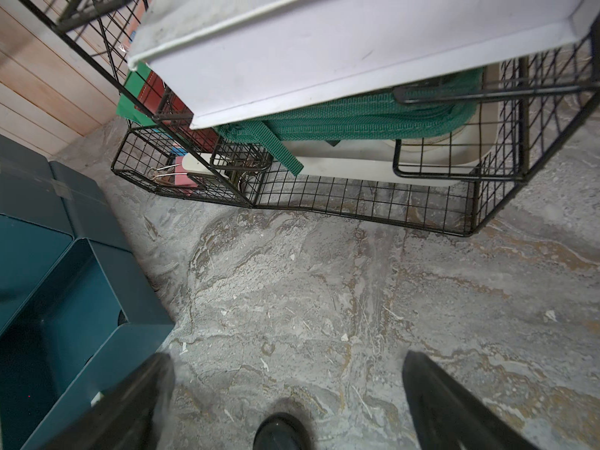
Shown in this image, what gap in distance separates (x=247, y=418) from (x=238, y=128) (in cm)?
24.3

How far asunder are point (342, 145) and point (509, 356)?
211mm

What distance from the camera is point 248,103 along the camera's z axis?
0.134 m

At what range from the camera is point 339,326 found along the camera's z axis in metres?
0.230

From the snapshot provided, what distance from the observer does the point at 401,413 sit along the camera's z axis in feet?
0.639

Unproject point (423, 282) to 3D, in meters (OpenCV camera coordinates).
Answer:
(0.104, 0.046, 0.218)

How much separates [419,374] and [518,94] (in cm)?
9.7

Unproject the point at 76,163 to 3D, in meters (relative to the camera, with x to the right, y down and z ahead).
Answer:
(-0.484, -0.124, 0.522)

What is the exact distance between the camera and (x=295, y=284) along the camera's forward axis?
25.7 centimetres

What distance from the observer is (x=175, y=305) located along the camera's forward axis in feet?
0.994

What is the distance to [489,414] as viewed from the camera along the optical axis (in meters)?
0.067

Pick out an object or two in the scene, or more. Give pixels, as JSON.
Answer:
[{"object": "black wire organiser", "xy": [333, 195]}]

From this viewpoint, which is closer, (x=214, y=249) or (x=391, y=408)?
(x=391, y=408)

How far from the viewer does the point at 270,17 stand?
0.095m

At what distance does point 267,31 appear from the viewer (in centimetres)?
10.0

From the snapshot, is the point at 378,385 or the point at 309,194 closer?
the point at 378,385

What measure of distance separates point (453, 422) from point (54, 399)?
444mm

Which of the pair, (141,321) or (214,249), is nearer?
(141,321)
